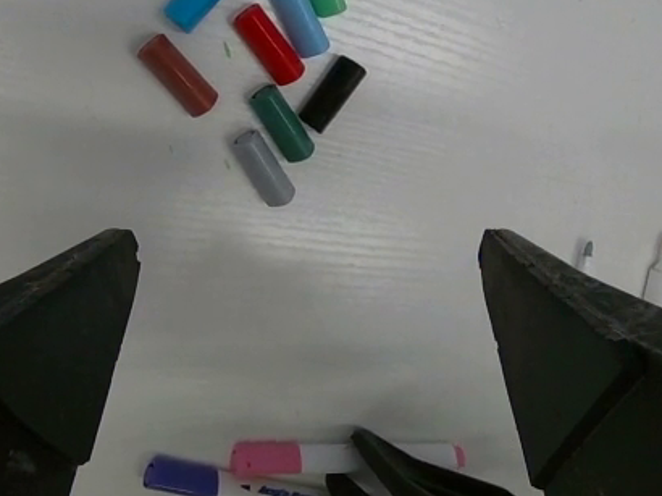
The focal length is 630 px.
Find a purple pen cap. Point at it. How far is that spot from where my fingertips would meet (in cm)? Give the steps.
Where the fingertips would meet: at (307, 241), depth ≈ 14.9 cm
Purple pen cap: at (168, 474), depth ≈ 25.7 cm
Ahead = object depth - fingertip depth = 25.7 - 14.9 = 10.8 cm
Right of the fingertips ≈ -6.1 cm
Down from the fingertips ≈ 10.7 cm
Distance = √(ahead² + right² + down²) = √(10.8² + (-6.1)² + 10.7²) = 16.4 cm
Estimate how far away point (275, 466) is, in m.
0.28
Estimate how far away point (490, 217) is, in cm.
29.6
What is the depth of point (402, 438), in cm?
31.0
